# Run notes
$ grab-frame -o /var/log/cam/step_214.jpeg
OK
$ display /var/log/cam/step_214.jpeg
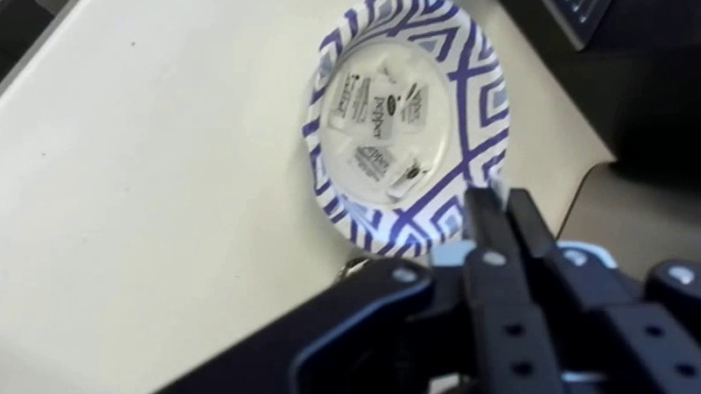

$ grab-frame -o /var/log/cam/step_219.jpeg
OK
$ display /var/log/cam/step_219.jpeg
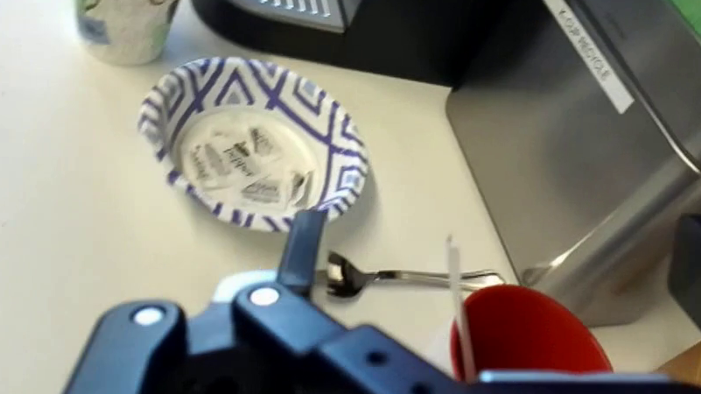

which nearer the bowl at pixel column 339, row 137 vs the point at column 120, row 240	the point at column 120, row 240
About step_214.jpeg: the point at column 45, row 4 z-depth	39.5cm
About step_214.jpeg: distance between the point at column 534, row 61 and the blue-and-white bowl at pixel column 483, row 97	9.0cm
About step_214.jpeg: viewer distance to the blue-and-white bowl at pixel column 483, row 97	39.8cm
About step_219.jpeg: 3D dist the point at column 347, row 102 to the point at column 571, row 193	19.9cm
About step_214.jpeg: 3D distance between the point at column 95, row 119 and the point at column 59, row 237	5.6cm
